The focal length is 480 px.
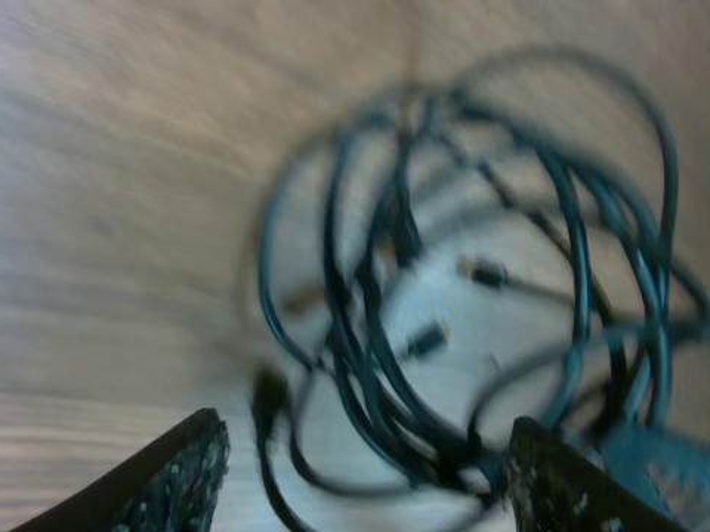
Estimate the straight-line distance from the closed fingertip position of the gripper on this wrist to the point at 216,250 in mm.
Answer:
161

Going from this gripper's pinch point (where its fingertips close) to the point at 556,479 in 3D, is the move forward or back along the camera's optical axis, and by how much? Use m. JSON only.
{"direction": "back", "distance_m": 0.024}

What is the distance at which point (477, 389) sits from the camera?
0.375m

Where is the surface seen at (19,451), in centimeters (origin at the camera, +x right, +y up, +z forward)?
(-14.7, -8.2, 21.4)

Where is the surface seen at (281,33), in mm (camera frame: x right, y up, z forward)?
(-34, 107, 222)

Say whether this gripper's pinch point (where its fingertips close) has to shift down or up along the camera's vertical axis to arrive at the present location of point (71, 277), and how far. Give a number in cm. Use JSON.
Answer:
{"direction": "up", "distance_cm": 2.9}

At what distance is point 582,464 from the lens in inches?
2.77

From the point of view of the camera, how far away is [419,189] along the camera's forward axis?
0.949ft

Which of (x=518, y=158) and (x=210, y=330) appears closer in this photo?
(x=210, y=330)

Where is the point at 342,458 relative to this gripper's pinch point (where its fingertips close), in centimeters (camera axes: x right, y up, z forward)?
(-1.1, -9.4, 22.3)

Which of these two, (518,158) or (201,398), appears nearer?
(201,398)

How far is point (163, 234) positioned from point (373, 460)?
0.214 metres

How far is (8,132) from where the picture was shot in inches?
7.13

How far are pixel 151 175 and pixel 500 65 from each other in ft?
0.709

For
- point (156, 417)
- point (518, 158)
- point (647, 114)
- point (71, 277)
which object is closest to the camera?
point (71, 277)

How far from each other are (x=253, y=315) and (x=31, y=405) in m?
0.103

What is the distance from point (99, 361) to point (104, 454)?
50mm

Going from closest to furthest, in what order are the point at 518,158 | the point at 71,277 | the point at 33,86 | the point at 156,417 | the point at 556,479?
the point at 556,479 < the point at 33,86 < the point at 71,277 < the point at 156,417 < the point at 518,158

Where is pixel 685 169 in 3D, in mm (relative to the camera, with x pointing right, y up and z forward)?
(323, 94, 452)

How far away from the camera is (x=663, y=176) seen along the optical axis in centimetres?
43.5

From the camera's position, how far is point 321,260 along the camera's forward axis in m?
0.267

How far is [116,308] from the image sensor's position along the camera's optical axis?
218mm

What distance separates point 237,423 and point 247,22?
0.203 m

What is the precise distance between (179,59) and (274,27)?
46 mm

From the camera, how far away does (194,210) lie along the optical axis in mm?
224

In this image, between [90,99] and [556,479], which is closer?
[556,479]

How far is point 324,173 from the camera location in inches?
9.99
